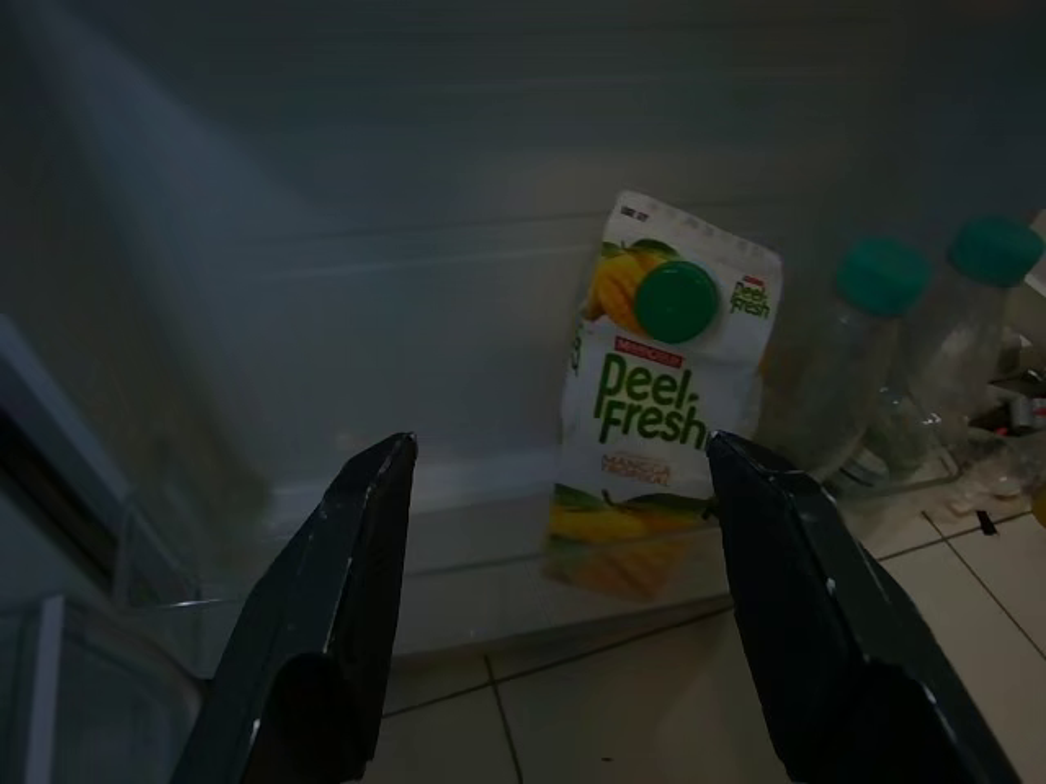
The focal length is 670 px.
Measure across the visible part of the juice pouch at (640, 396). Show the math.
Real size ~ 6.9 cm
Edges: (565, 382), (758, 420)
Apparent size = sqrt((758 - 565)**2 + (420 - 382)**2) = 197 px
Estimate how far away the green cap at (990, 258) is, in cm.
23.6
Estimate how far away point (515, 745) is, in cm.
56.2
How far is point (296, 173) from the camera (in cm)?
23.5
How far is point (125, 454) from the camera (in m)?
0.271
